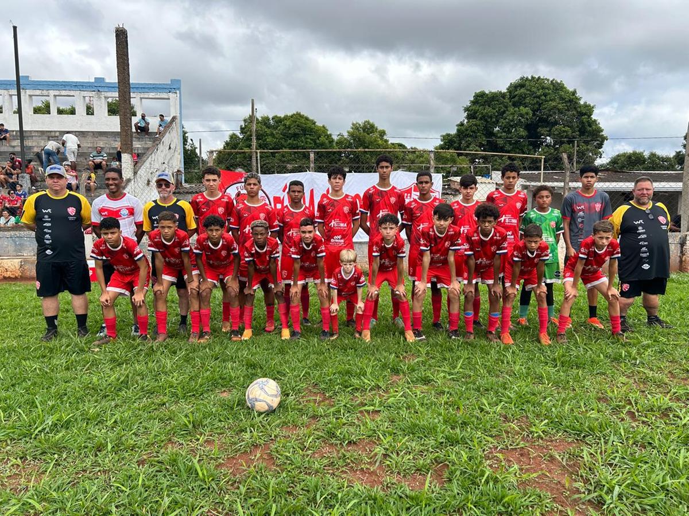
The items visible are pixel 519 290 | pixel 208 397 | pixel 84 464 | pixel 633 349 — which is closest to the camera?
pixel 84 464

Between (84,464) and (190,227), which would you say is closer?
(84,464)

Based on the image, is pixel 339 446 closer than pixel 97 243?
Yes

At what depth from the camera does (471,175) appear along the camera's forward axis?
5625mm

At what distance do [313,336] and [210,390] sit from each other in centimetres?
161

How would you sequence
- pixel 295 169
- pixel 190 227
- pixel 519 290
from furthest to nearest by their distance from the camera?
pixel 295 169, pixel 519 290, pixel 190 227

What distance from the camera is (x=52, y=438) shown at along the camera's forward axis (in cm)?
300

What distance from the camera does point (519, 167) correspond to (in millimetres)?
5801

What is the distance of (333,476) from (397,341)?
2384 millimetres

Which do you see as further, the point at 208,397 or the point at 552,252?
the point at 552,252

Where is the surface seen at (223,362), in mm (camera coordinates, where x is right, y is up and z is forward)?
(-1235, -1065, 4340)

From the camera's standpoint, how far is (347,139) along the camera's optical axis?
35.0 m

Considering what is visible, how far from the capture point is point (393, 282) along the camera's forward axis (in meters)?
5.32

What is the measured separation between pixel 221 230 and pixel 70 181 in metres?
10.0

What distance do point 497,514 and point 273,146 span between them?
3333 cm

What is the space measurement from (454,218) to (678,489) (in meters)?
3.45

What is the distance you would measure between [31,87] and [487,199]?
23.4 m

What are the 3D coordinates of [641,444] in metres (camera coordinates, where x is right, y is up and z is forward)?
(2.05, -1.29, 2.93)

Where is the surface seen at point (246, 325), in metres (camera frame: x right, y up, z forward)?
(-1.21, -0.83, 5.25)

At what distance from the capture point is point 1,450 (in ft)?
9.67

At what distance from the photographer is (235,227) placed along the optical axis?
18.6 feet

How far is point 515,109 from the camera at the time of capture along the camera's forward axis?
30719mm

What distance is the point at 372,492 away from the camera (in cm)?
246
